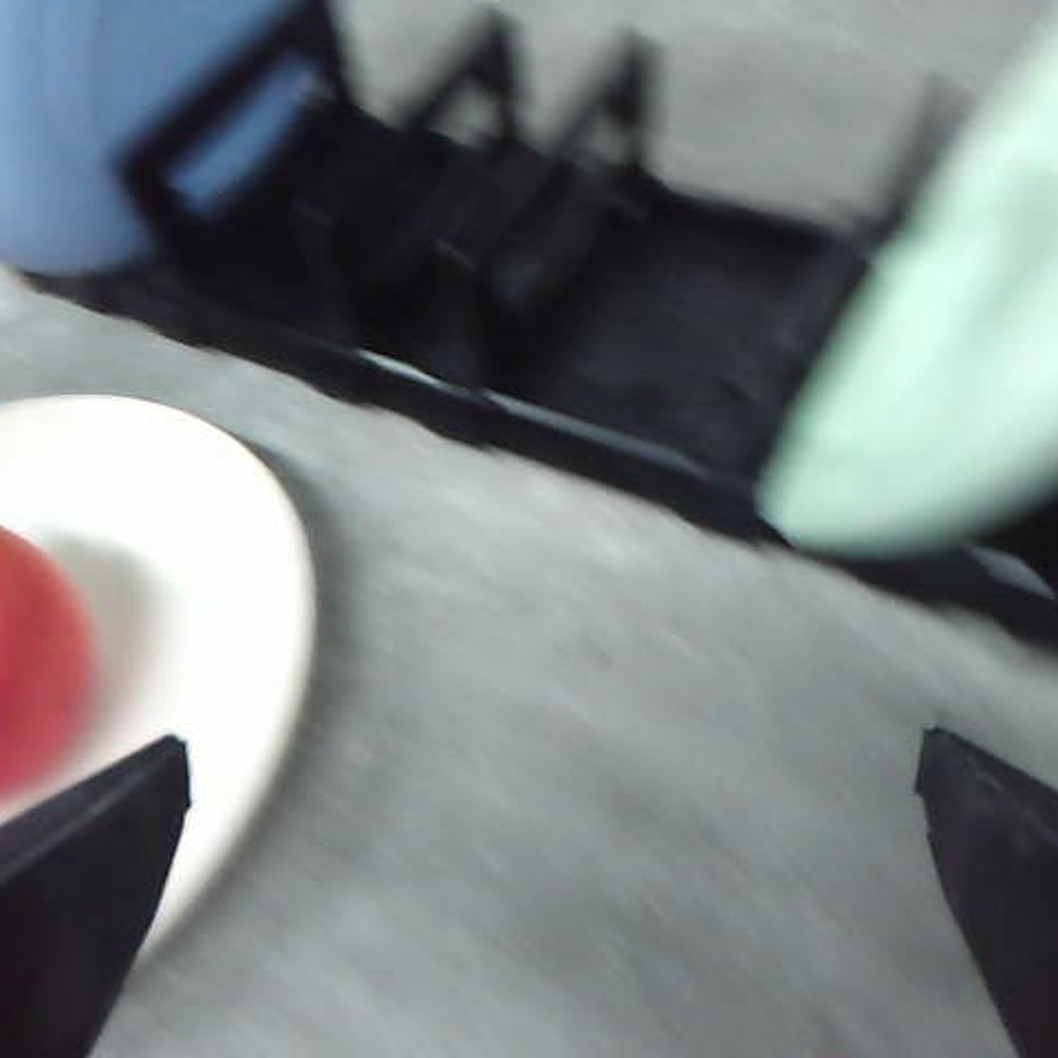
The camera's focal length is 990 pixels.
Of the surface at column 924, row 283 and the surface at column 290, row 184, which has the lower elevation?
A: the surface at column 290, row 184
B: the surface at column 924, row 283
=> A: the surface at column 290, row 184
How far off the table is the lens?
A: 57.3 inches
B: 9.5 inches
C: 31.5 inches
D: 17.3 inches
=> B: 9.5 inches
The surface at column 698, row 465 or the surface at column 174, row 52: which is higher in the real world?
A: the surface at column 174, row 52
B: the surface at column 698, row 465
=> A: the surface at column 174, row 52
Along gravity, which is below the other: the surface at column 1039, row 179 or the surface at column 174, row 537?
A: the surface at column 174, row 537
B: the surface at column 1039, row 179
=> A: the surface at column 174, row 537
